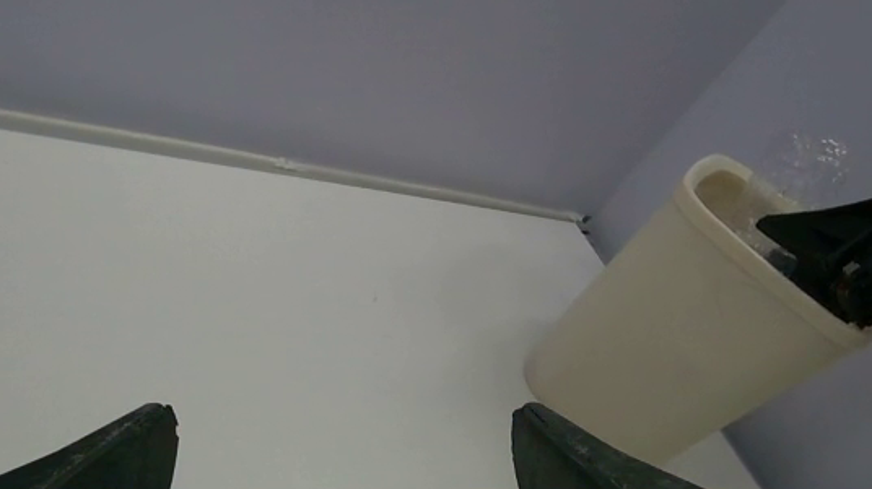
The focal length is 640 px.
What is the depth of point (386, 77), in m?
0.741
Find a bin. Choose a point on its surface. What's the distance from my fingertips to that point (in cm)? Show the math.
Where the fingertips would meet: at (344, 410), depth ~ 14.9 cm
Bin: at (674, 332), depth ~ 52.6 cm
Forward = object depth - fingertip depth = 52.6 - 14.9 = 37.7 cm
Right of the fingertips ~ 25.9 cm
Down from the fingertips ~ -2.3 cm
Total distance = sqrt(forward**2 + right**2 + down**2) = sqrt(37.7**2 + 25.9**2 + (-2.3)**2) = 45.8 cm
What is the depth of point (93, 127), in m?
0.666
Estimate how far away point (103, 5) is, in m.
0.589
